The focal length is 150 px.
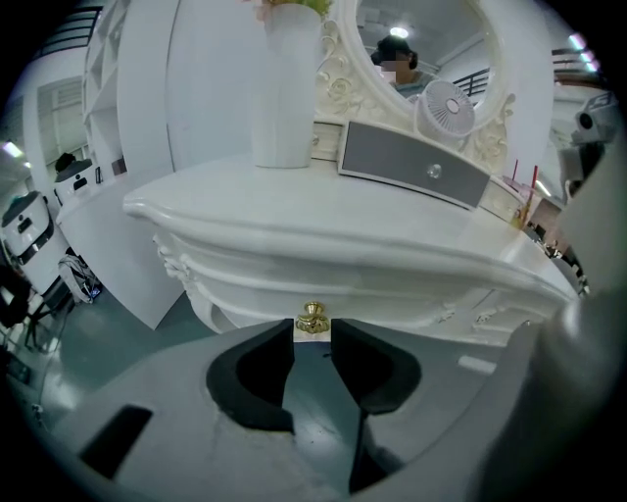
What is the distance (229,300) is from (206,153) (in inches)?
27.13

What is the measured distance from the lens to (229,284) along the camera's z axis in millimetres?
106

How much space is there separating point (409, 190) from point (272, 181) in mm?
175

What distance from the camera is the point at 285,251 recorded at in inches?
3.89

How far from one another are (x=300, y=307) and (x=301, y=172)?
0.159m

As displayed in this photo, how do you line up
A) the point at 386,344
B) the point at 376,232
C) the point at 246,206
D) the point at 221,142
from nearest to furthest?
1. the point at 386,344
2. the point at 376,232
3. the point at 246,206
4. the point at 221,142

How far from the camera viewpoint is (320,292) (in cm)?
10.1

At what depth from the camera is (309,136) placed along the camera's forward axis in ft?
0.578

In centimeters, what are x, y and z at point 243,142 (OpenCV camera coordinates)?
(-25.2, -37.9, 44.0)

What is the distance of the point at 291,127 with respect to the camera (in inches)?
6.25

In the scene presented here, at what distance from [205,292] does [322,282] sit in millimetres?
107

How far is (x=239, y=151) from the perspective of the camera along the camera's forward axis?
1.523 ft

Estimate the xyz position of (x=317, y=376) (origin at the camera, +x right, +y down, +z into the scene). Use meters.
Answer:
(0.021, 0.573, 0.530)

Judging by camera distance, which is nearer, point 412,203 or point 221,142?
point 412,203

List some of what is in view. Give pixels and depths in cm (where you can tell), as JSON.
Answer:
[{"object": "small gold knob", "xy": [312, 319]}, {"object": "small fan", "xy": [446, 107]}, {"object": "white dressing table", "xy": [322, 230], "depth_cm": 8.3}, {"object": "oval mirror", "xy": [431, 38]}, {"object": "grey-fronted box", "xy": [412, 164], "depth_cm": 15.3}, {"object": "tall white vase", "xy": [285, 88]}]

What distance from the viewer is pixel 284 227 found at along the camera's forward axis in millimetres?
83

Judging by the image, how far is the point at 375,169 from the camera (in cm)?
16.8

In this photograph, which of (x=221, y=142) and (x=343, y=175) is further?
(x=221, y=142)
